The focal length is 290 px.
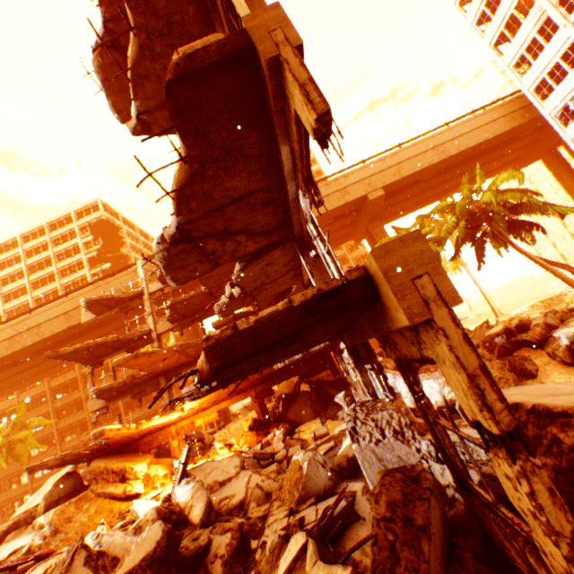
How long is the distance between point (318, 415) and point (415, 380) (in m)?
10.5

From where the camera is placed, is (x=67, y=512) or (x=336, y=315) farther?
(x=67, y=512)

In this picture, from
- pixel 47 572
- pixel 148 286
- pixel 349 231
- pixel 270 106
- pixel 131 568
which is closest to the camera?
pixel 270 106

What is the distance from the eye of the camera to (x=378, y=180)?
28547 millimetres

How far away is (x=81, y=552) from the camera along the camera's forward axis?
16.4 ft

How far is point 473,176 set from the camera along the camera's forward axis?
125ft

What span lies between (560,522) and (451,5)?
141ft

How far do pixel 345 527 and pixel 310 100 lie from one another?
6.30 m

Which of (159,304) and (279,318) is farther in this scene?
(159,304)

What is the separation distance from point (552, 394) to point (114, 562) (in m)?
7.45

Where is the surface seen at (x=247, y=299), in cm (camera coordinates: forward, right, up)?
(1165, -162, -49)

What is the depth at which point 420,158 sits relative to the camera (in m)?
28.6

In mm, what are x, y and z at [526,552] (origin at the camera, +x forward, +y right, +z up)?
(2330, 1948, -2159)

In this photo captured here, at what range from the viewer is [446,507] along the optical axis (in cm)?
399

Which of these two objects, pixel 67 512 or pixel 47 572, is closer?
pixel 47 572

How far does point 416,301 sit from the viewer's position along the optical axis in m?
2.25

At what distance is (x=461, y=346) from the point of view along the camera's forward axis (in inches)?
84.2

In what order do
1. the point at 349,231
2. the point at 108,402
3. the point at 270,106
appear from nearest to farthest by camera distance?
the point at 270,106 → the point at 108,402 → the point at 349,231

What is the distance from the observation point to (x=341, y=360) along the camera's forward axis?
1163 cm

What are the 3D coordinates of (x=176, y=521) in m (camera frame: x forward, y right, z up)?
(6.04, -2.33, -4.94)

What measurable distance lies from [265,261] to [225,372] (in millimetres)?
5627

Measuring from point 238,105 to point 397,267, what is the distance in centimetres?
299

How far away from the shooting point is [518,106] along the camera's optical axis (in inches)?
1126
